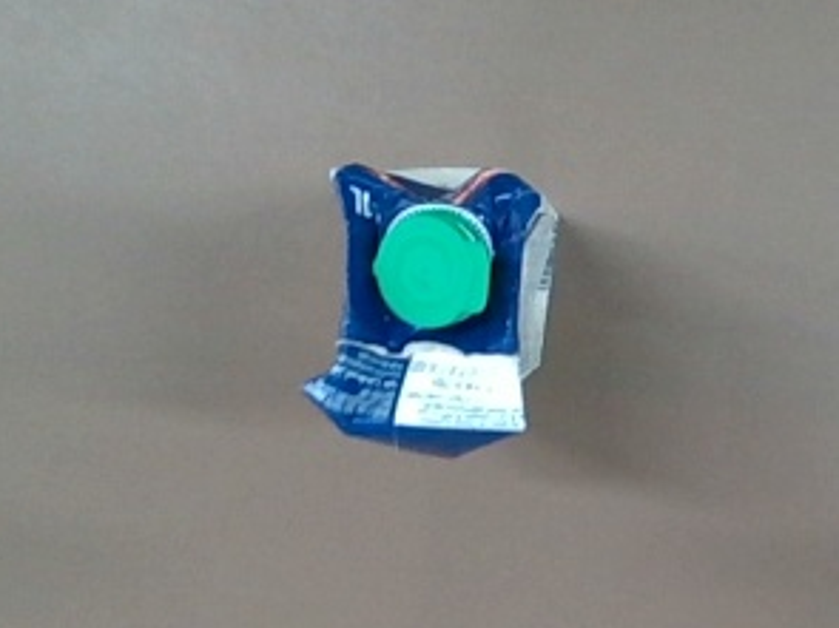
If I'm looking through this camera, how far away is the green cap? Answer: About 0.298 m
how wide the green cap is? Answer: About 0.032 m
